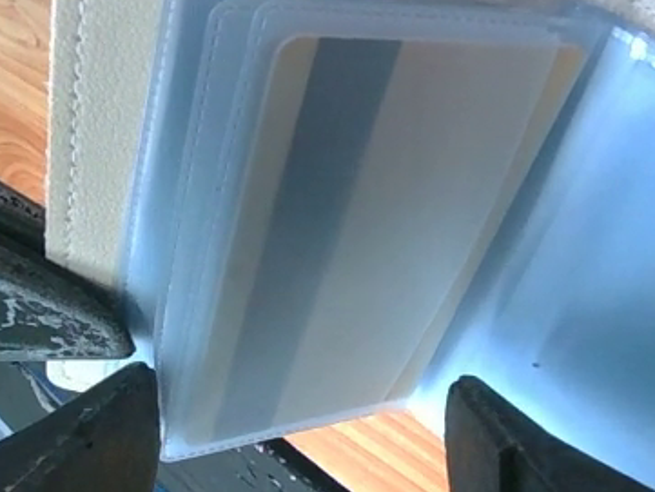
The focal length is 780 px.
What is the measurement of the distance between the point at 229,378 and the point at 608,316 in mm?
70

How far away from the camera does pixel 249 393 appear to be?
0.145 m

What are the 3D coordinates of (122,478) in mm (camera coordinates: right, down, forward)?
(-32, 36, 120)

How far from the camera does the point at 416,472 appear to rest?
19.2cm

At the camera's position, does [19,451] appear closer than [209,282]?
Yes

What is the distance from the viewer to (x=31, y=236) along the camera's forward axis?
0.431 ft

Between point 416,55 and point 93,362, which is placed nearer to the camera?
point 416,55

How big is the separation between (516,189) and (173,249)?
6.3cm

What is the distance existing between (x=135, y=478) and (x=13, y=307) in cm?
3.6

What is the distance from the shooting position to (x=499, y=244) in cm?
15.0

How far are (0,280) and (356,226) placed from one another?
0.059m

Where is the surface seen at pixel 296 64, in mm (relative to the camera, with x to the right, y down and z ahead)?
(-4, -24, 106)

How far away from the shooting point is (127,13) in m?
0.100

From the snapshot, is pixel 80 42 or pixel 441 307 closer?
pixel 80 42

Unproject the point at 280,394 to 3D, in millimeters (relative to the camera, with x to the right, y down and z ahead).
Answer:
(-9, 29, 150)

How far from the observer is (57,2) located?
0.099 metres

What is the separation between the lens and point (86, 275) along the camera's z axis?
0.132m

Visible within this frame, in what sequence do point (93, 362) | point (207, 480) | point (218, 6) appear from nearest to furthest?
point (218, 6) < point (93, 362) < point (207, 480)

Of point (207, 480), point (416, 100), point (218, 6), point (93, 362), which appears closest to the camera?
point (218, 6)

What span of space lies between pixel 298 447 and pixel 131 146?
0.442ft

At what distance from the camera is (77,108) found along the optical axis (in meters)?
0.109

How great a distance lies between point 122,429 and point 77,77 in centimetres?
5.4

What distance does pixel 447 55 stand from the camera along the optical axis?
0.116m
